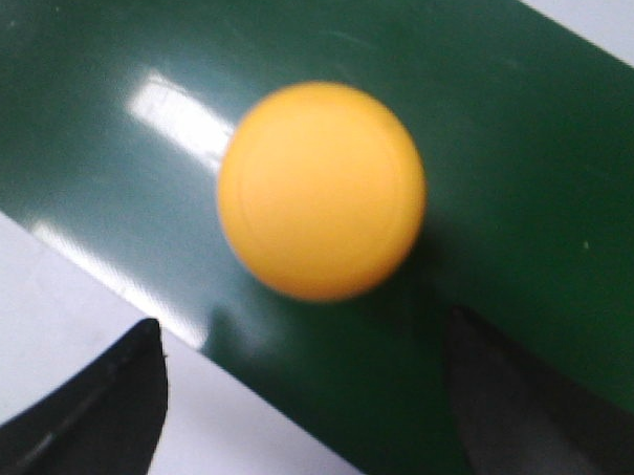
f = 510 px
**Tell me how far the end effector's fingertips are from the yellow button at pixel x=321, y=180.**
about 4.6 cm

